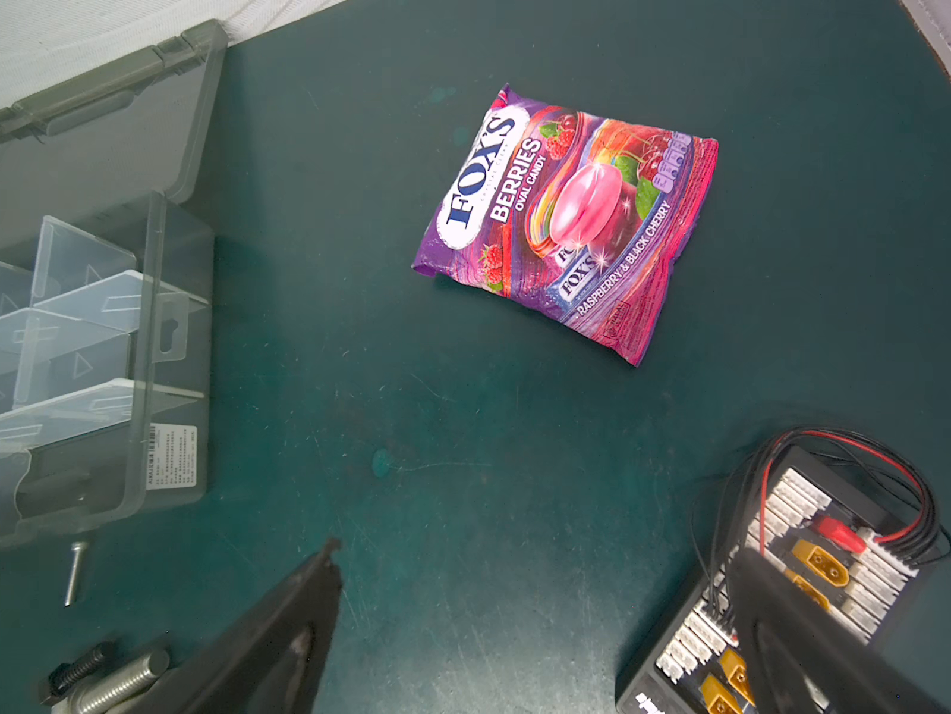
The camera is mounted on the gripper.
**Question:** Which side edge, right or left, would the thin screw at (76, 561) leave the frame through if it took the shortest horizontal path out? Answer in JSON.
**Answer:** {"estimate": "left"}

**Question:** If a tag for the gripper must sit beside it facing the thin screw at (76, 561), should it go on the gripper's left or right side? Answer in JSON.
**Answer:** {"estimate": "left"}

